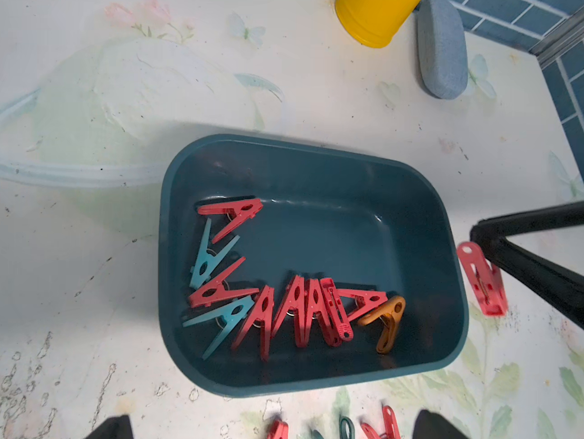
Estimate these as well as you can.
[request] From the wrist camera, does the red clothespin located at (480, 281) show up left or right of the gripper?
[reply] Right
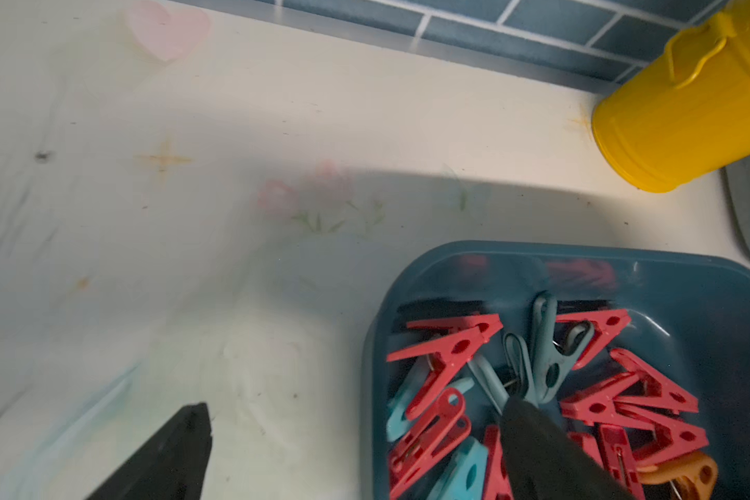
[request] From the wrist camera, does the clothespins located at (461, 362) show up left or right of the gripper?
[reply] Right
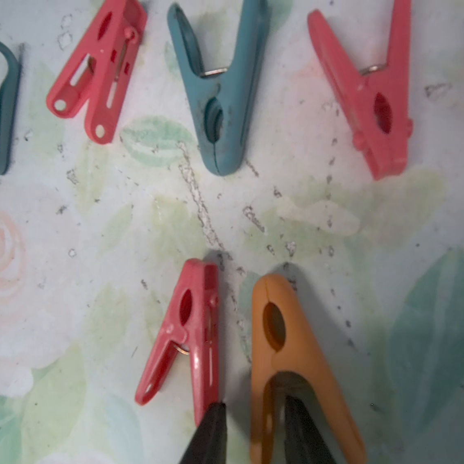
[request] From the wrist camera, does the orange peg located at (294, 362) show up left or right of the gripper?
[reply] Right
